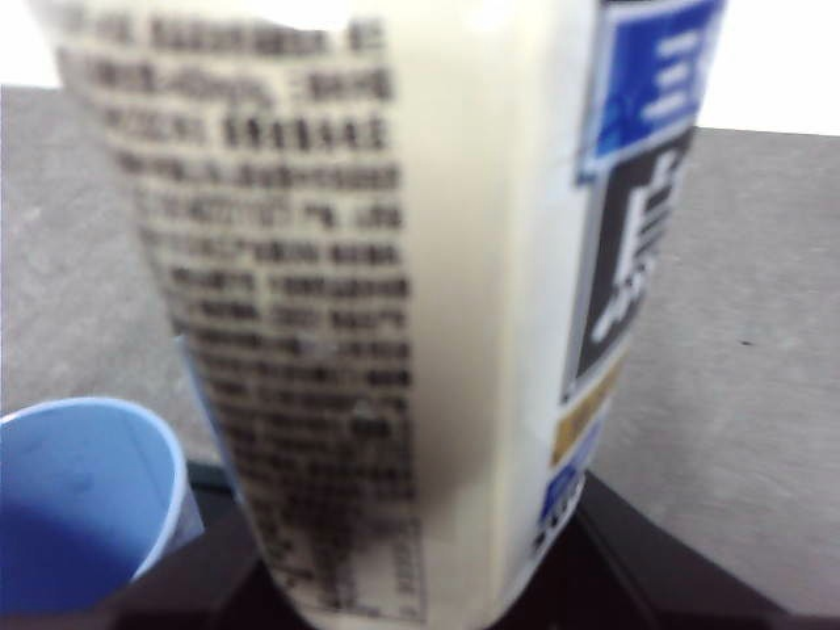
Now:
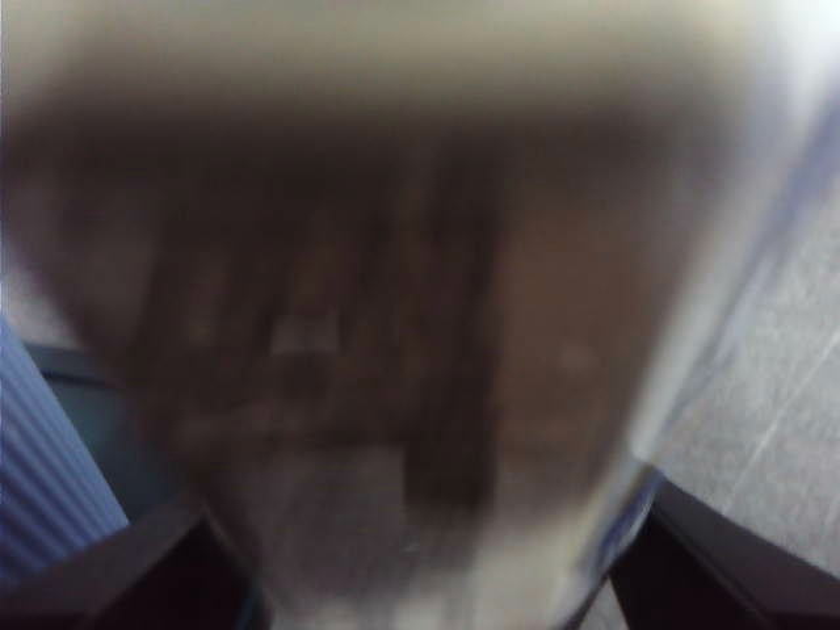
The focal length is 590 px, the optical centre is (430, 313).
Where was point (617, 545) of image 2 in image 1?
on the gripper
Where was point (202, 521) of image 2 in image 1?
on the gripper
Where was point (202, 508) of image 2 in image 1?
on the gripper
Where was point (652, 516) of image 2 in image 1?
on the gripper
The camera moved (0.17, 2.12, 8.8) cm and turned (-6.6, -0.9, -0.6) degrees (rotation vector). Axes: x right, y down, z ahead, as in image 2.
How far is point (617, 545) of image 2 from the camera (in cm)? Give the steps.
Match in image 1: it moves with the camera, so can't triangulate
Depth by eye: about 10.0 cm
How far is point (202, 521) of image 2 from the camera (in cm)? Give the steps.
Match in image 1: it moves with the camera, so can't triangulate
Depth by eye: about 9.0 cm
